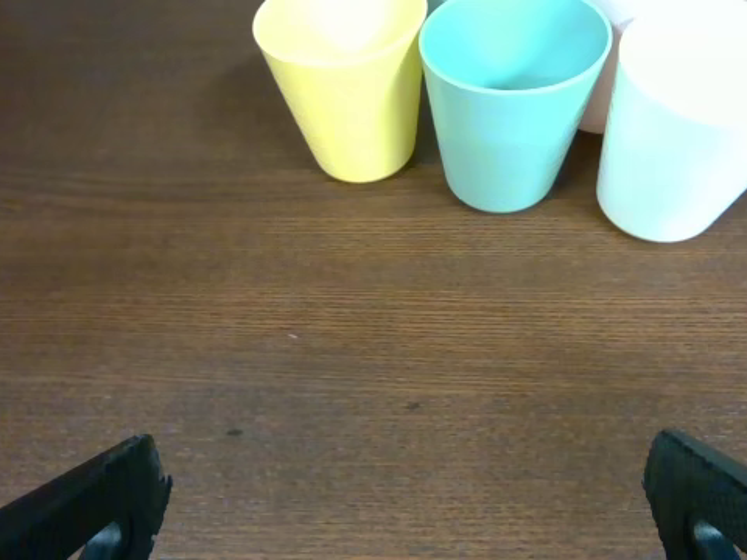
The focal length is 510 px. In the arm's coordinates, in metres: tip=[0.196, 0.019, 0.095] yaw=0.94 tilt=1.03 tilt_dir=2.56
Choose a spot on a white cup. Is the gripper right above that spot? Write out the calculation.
White cup: pixel (729, 69)
Where the gripper would land: (430, 531)
Offset right in the image ~ 0.122 m
Offset up in the image ~ 0.155 m
Image right, in the arm's axes = (cos(yaw), sin(yaw)) = (cos(0.94), sin(0.94)) = (0.590, 0.808)
Image up, in the arm's axes = (-sin(yaw), cos(yaw)) = (-0.808, 0.590)
Move = offset right * image right + offset up * image up = 0.122 * (0.590, 0.808) + 0.155 * (-0.808, 0.590) = (-0.053, 0.190) m
New position = tip + move = (0.196, 0.019) + (-0.053, 0.190) = (0.143, 0.209) m
Length of the move = sqrt((-0.053)**2 + 0.190**2) = 0.197 m
Lined up (within 0.02 m)? 0.197 >= 0.02, so no
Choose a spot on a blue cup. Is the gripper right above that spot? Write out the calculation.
Blue cup: pixel (514, 53)
Where the gripper would land: (430, 531)
Offset right in the image ~ 0.045 m
Offset up in the image ~ 0.203 m
Image right, in the arm's axes = (cos(yaw), sin(yaw)) = (cos(0.94), sin(0.94)) = (0.590, 0.808)
Image up, in the arm's axes = (-sin(yaw), cos(yaw)) = (-0.808, 0.590)
Move = offset right * image right + offset up * image up = 0.045 * (0.590, 0.808) + 0.203 * (-0.808, 0.590) = (-0.137, 0.156) m
New position = tip + move = (0.196, 0.019) + (-0.137, 0.156) = (0.059, 0.175) m
Length of the move = sqrt((-0.137)**2 + 0.156**2) = 0.208 m
Lined up (within 0.02 m)? 0.208 >= 0.02, so no
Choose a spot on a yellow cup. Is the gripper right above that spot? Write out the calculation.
Yellow cup: pixel (338, 44)
Where the gripper would land: (430, 531)
Offset right in the image ~ -0.045 m
Offset up in the image ~ 0.224 m
Image right, in the arm's axes = (cos(yaw), sin(yaw)) = (cos(0.94), sin(0.94)) = (0.590, 0.808)
Image up, in the arm's axes = (-sin(yaw), cos(yaw)) = (-0.808, 0.590)
Move = offset right * image right + offset up * image up = -0.045 * (0.590, 0.808) + 0.224 * (-0.808, 0.590) = (-0.208, 0.096) m
New position = tip + move = (0.196, 0.019) + (-0.208, 0.096) = (-0.012, 0.115) m
Length of the move = sqrt((-0.208)**2 + 0.096**2) = 0.229 m
Lined up (within 0.02 m)? 0.229 >= 0.02, so no
